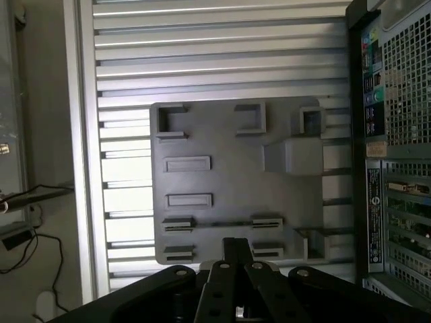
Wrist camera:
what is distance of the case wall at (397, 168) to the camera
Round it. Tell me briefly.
About 30 cm from the camera.
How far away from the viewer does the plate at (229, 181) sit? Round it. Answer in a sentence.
The camera is 34 cm from the plate at (229, 181).
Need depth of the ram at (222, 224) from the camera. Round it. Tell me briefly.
About 34 cm from the camera.
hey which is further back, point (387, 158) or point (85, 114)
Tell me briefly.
Point (85, 114), by depth.
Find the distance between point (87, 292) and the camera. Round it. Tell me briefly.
Estimated at 34 cm.
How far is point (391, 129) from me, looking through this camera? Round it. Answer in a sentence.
The depth is 28 cm.
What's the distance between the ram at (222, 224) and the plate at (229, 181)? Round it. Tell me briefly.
Somewhere around 6 cm.
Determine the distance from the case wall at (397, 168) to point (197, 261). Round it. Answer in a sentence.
They're about 26 cm apart.
